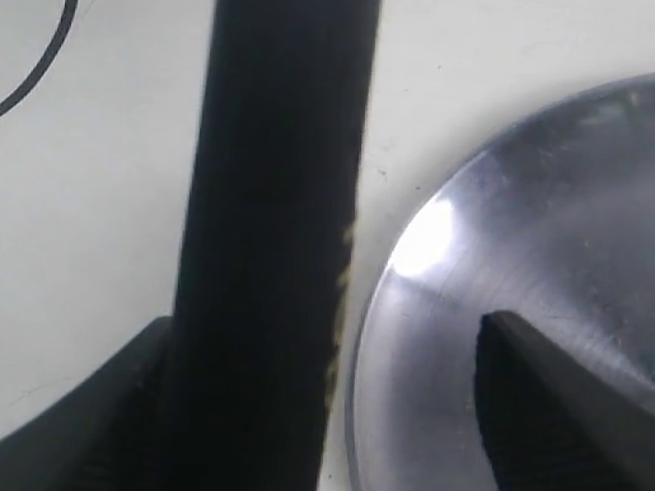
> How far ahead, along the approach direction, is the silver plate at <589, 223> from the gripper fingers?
9.6 centimetres
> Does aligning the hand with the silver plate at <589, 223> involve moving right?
Yes
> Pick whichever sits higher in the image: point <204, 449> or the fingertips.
The fingertips
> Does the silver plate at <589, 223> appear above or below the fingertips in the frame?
Above
